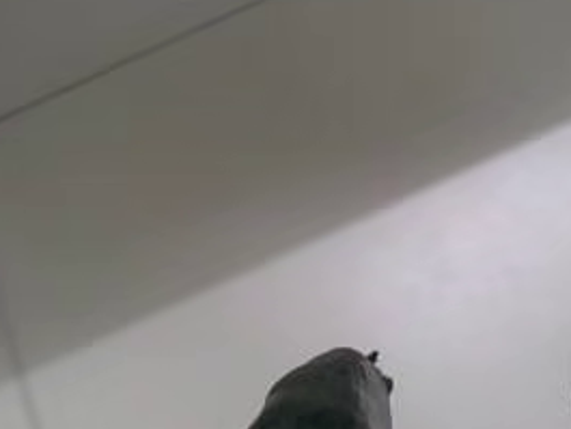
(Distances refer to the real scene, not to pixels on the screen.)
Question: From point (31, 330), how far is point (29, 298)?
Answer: 3cm.

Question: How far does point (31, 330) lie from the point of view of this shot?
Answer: 85cm.

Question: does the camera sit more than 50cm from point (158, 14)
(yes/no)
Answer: Yes.

